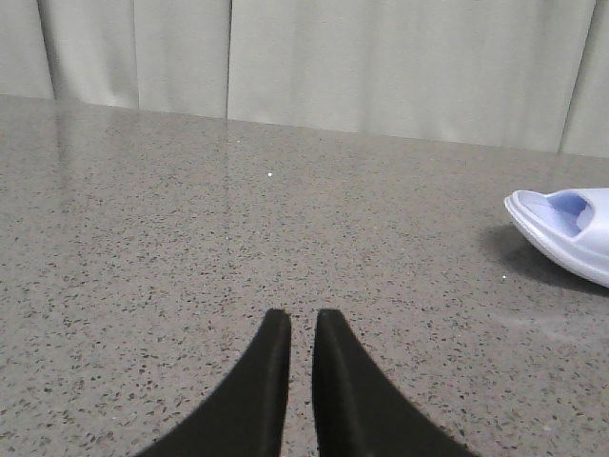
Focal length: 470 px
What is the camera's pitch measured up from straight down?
approximately 63°
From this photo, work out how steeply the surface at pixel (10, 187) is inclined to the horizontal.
approximately 0°
